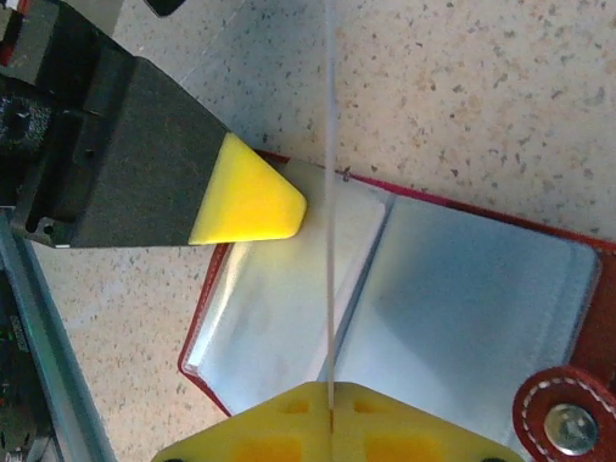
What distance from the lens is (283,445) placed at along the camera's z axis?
0.232ft

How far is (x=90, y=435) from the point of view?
0.290 m

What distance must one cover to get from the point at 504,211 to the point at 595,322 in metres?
0.038

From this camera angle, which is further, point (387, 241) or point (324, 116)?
point (324, 116)

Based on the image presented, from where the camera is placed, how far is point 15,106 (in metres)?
0.128

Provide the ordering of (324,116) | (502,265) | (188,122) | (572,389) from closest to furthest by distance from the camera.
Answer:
(572,389) → (502,265) → (188,122) → (324,116)

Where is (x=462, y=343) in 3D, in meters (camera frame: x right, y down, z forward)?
(0.039, 0.029, 0.120)

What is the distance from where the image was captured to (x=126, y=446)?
256mm

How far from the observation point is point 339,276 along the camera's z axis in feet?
0.514

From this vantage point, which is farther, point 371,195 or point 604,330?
point 371,195

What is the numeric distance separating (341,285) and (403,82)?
0.072m

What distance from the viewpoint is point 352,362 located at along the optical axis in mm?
144

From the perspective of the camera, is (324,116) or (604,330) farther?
(324,116)

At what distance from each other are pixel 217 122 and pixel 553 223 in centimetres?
9.7

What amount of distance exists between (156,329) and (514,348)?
0.191 metres

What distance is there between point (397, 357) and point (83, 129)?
0.113 m

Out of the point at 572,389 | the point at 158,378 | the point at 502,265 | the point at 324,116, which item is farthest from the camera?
the point at 158,378

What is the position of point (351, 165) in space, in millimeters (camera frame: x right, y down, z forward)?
(16, -24, 172)

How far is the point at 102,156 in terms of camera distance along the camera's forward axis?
0.139m

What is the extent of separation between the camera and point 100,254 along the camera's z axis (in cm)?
31.1

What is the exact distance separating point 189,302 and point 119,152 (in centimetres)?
11.0

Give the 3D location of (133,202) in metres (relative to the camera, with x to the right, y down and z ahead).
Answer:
(-0.051, -0.008, 0.140)

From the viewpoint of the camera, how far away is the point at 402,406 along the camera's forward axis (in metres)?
0.079
